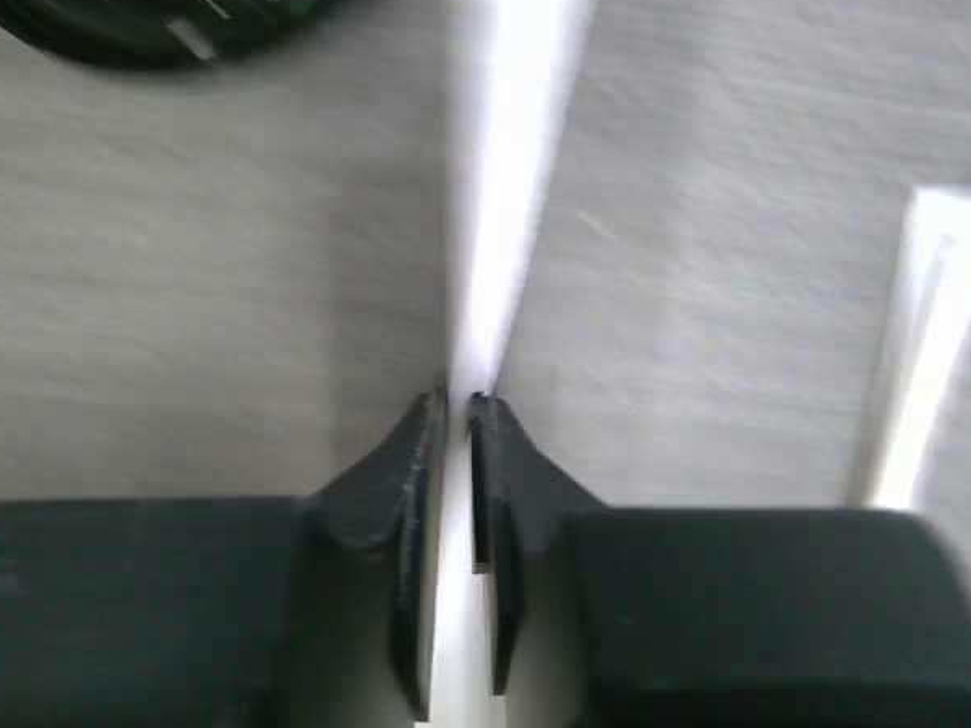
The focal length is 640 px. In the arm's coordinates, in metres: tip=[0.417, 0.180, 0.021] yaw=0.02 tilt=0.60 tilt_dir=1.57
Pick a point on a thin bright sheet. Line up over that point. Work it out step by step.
Thin bright sheet: at (513, 145)
Spot straight below the gripper: (462, 411)
Offset right in the image ~ 0.010 m
Offset up in the image ~ 0.061 m
Image right, in the arm's axes = (cos(yaw), sin(yaw)) = (cos(0.02), sin(0.02)) = (1.000, 0.020)
Image up, in the arm's axes = (-sin(yaw), cos(yaw)) = (-0.020, 1.000)
Move = offset right * image right + offset up * image up = 0.010 * (1.000, 0.020) + 0.061 * (-0.020, 1.000) = (0.009, 0.061) m
Goal = tip + move = (0.417, 0.180) + (0.009, 0.061) = (0.426, 0.241) m
Length of the move = sqrt(0.009**2 + 0.061**2) = 0.062 m
Already lined up (within 0.02 m)? 0.062 >= 0.02, so no
